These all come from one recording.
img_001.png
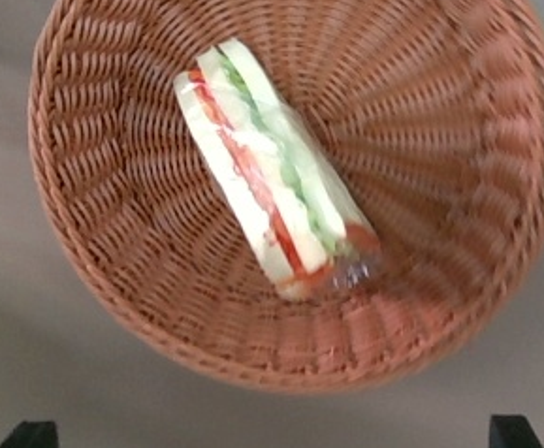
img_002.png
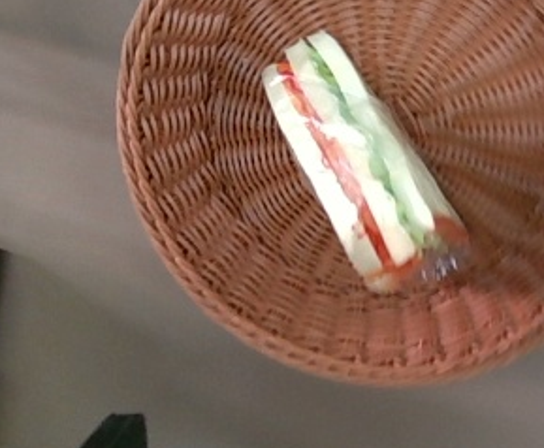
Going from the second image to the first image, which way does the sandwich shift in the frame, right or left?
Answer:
Left.
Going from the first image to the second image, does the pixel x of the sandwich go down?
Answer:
No.
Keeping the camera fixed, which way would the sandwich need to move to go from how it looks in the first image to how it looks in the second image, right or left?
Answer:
Right.
